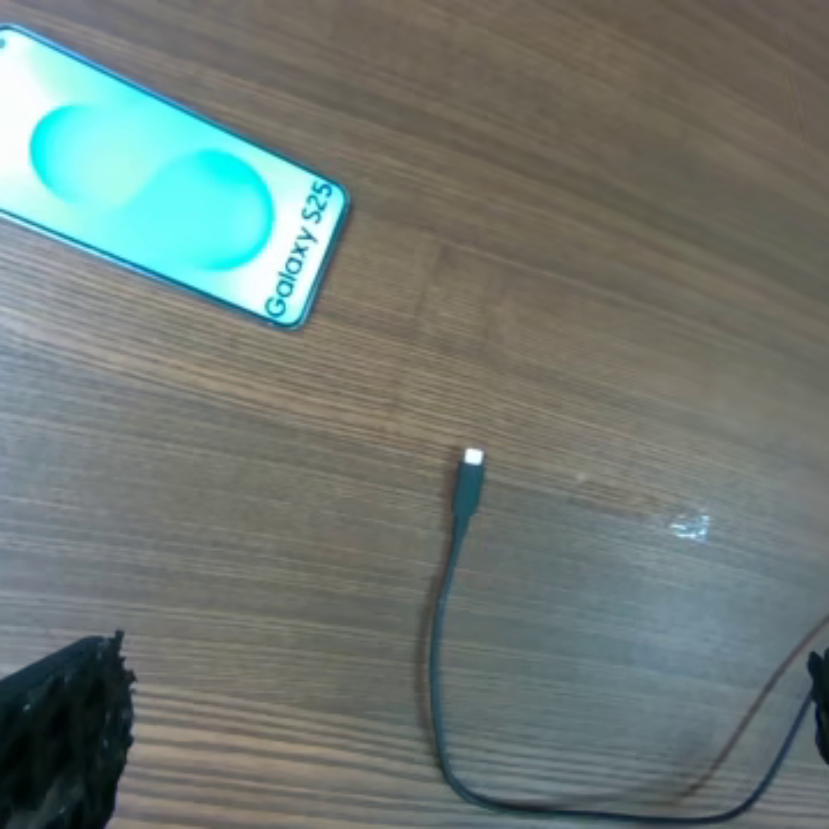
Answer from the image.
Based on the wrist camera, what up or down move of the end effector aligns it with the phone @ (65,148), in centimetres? 3.8 cm up
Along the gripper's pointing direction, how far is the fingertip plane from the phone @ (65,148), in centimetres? about 23.9 cm
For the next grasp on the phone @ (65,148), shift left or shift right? left
